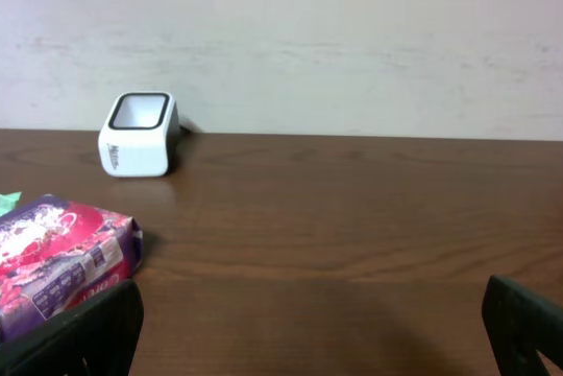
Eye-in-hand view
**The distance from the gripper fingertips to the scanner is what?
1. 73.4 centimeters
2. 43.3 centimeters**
2

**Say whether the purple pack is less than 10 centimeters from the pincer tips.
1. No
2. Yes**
1

